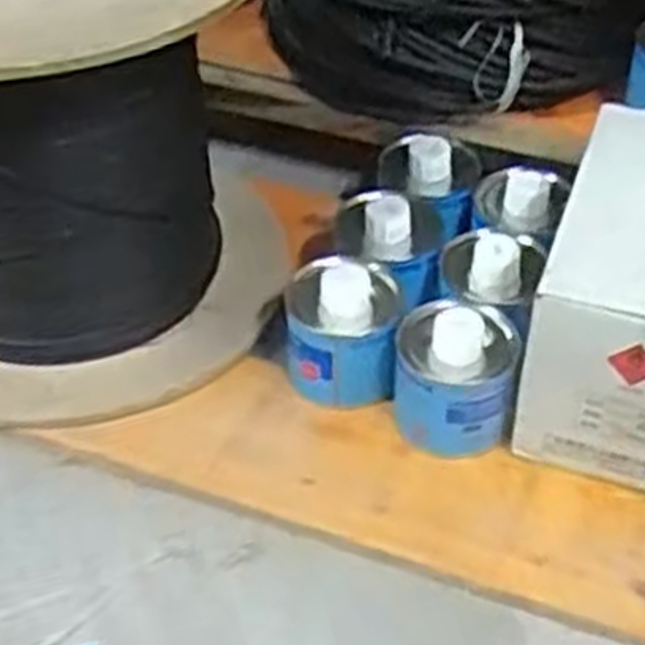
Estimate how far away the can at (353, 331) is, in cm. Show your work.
Endpoints: (342, 255), (342, 408)
Physical size ≈ 12.9 cm
Size in the image = 408 - 255 = 153 px
Focal length ≈ 1160 px
Depth = focal length * physical size / size in the image = 1160 * 12.9 / 153 = 97.8 cm
